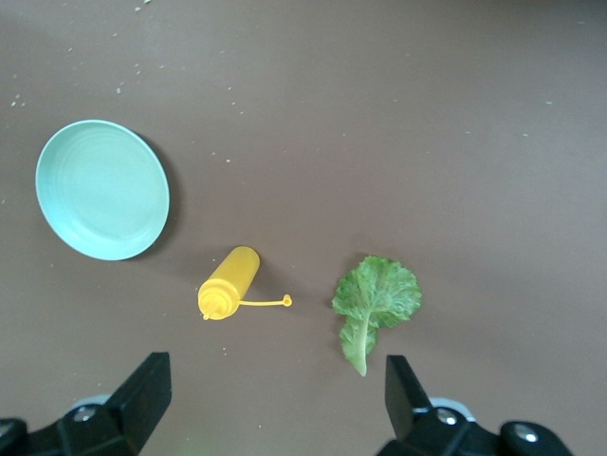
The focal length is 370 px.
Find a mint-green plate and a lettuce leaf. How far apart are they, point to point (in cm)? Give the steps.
Mint-green plate: at (101, 185), depth ≈ 53.4 cm
Lettuce leaf: at (377, 294), depth ≈ 52.3 cm
Difference across the image ≈ 43.1 cm
Depth difference = 53.4 - 52.3 = 1.1 cm
Straight-line distance = √(difference across the image² + depth difference²) = √(43.1² + 1.1²) = 43.1 cm
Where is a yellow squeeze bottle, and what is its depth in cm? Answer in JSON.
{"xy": [222, 294], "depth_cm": 39.7}
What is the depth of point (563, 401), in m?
0.55
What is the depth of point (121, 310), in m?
0.58
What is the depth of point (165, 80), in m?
0.50
